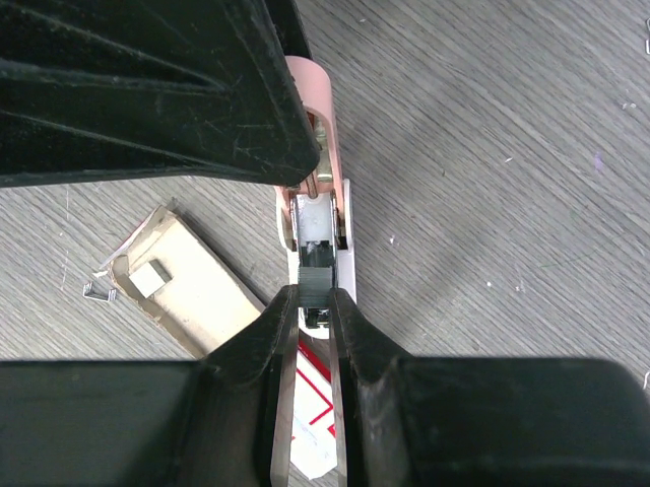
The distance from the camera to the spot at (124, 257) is 169 mm.
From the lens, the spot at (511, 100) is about 155 mm away.
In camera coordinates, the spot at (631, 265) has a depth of 160 mm.
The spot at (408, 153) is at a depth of 162 mm.
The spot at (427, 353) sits 174 mm from the camera.
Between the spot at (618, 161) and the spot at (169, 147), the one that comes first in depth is the spot at (169, 147).
